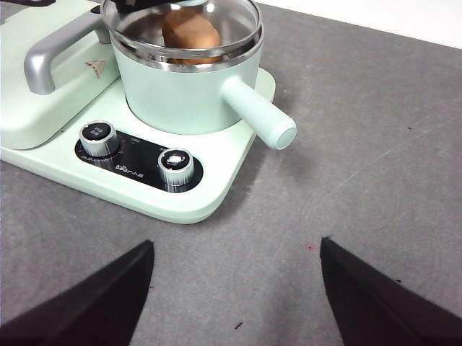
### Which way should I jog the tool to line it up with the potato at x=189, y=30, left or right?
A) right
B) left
B

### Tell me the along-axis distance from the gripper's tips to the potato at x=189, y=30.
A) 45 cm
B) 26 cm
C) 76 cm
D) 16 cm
B

